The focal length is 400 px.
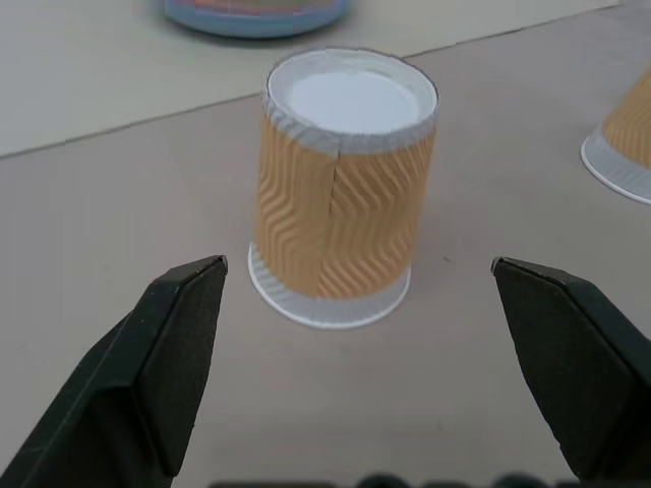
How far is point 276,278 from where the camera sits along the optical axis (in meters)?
0.17

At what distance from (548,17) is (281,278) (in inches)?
16.82

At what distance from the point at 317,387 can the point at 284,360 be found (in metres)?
0.02

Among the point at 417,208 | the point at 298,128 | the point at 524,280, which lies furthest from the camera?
the point at 417,208

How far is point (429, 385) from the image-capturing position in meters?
0.15

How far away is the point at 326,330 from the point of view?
162mm

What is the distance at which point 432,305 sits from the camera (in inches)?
6.78

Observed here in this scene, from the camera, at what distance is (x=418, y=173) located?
138 mm

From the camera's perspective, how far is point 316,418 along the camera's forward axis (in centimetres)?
13.9

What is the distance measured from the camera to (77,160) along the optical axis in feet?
0.73

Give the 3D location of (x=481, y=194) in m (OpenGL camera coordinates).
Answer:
(0.087, 0.029, -0.223)

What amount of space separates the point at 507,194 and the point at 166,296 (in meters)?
0.20

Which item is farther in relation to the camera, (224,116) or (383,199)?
(224,116)

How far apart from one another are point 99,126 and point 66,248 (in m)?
0.10

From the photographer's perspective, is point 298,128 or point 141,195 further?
point 141,195

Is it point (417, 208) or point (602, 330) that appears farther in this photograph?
point (417, 208)

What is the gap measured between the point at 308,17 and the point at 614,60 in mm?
271

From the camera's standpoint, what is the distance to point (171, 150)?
0.23 m

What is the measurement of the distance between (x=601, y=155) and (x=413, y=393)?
0.657ft

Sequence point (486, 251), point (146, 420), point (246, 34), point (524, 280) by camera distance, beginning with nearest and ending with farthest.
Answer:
point (146, 420), point (524, 280), point (486, 251), point (246, 34)

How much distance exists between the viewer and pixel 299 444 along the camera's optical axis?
0.13 m

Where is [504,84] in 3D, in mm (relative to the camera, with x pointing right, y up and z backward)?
(139, 125, -309)

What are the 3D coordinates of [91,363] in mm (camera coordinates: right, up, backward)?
(-37, -18, -63)
